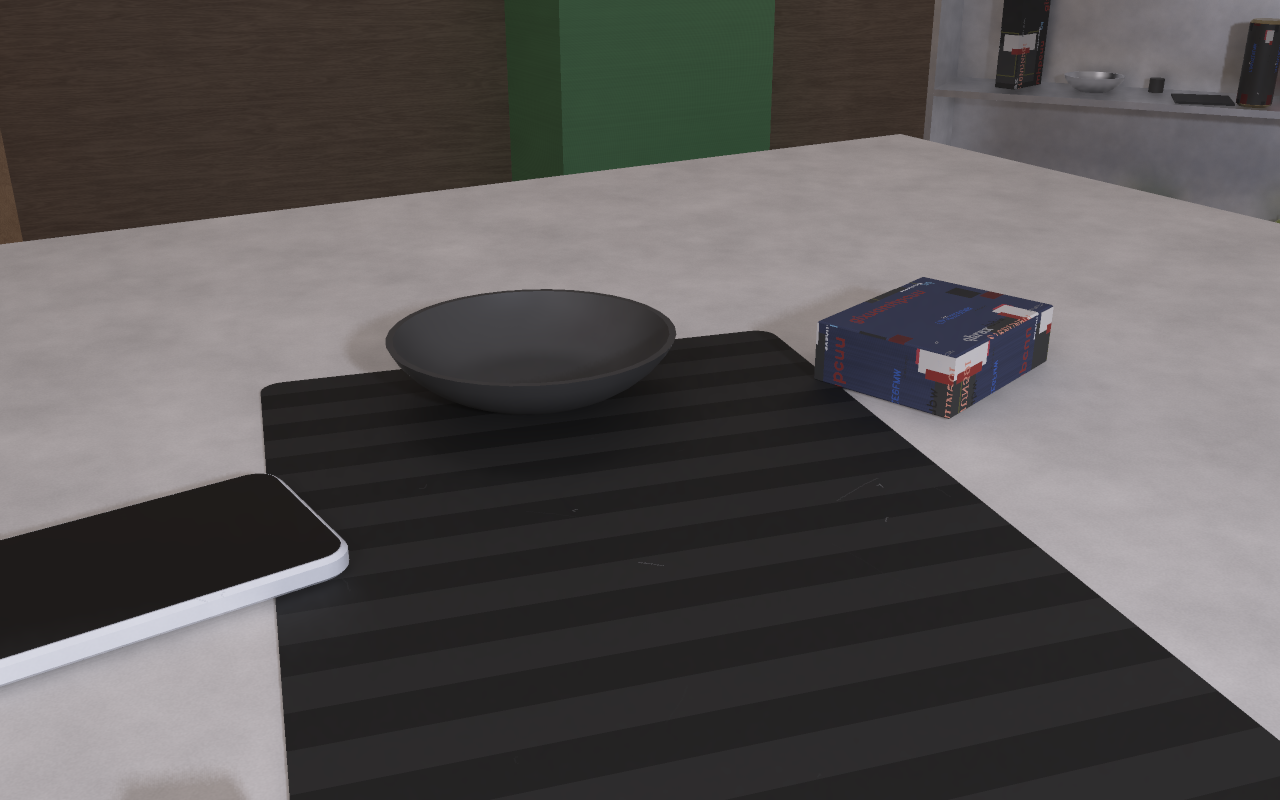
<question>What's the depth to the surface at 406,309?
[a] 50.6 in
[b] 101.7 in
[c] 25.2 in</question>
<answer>c</answer>
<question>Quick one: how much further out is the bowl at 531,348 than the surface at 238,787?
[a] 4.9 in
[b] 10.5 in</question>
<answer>b</answer>
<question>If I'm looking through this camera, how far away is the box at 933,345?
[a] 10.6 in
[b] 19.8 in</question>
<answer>b</answer>
